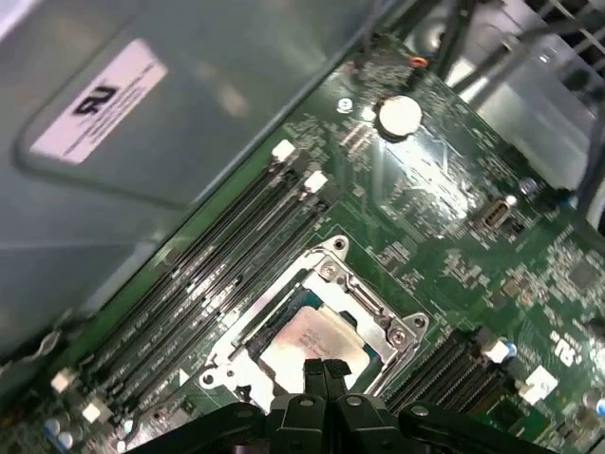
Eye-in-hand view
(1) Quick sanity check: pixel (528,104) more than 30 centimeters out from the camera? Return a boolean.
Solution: false
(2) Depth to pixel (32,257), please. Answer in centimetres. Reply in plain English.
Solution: The scene depth at pixel (32,257) is 10.9 centimeters.
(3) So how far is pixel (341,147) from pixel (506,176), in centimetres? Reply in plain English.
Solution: Measured point to point, pixel (341,147) and pixel (506,176) are 8.5 centimeters apart.
